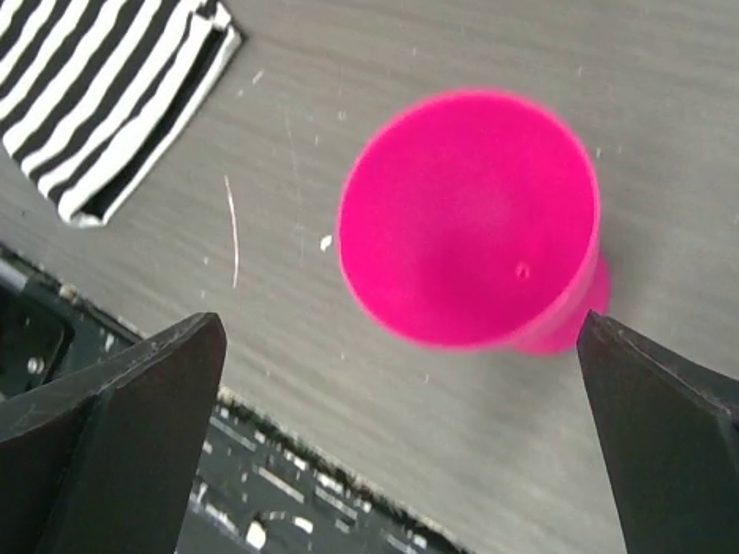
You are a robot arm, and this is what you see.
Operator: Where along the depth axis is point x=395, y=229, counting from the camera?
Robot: Roughly 22 cm from the viewpoint.
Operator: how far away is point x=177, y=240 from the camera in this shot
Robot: The depth is 44 cm.
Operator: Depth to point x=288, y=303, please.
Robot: Roughly 40 cm.
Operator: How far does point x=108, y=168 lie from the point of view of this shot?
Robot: Somewhere near 46 cm.
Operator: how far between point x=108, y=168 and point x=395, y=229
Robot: They're about 31 cm apart.
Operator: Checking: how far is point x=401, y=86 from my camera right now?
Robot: 39 cm from the camera.
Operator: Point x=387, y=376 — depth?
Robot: Point x=387, y=376 sits about 36 cm away.
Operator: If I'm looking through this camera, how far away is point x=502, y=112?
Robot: Estimated at 19 cm.
